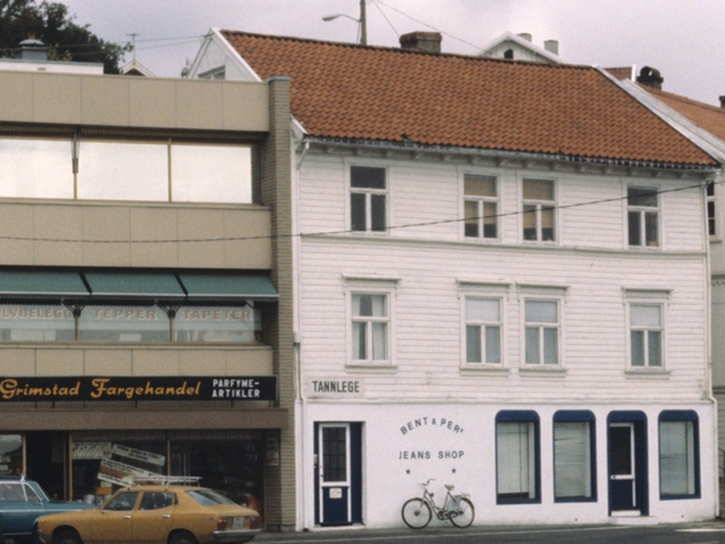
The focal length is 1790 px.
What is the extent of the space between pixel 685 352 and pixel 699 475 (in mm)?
3475

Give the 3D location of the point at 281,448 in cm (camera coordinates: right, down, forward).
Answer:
(-201, 440, 4442)

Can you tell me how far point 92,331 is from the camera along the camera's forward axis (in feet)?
143

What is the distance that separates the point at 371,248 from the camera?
152 ft

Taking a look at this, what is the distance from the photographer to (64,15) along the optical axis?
69.8 meters

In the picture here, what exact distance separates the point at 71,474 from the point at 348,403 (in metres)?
7.29

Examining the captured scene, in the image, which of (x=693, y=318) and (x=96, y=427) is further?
(x=693, y=318)

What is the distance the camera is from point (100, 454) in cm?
4317

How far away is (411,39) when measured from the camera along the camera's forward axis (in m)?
56.5

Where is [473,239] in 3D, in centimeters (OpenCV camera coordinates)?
(297, -87, 4805)

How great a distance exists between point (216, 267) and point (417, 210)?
5.84 metres

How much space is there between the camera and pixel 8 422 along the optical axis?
41.6 m

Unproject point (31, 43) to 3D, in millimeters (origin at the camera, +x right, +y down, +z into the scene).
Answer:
(-9432, -6512, 50704)

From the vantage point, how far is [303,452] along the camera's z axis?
44470mm

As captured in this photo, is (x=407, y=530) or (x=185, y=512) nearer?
(x=185, y=512)

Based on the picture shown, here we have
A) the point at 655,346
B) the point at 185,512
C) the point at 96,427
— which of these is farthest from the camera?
the point at 655,346

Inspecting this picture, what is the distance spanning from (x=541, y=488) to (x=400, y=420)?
4.74 metres

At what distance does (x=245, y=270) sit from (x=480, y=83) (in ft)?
34.3

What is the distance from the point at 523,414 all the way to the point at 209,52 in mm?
13250

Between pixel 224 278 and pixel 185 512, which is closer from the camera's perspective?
pixel 185 512

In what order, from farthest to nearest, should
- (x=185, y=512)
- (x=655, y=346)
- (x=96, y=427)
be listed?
(x=655, y=346), (x=96, y=427), (x=185, y=512)

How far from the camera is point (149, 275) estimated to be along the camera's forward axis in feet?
145

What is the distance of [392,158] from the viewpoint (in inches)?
1850
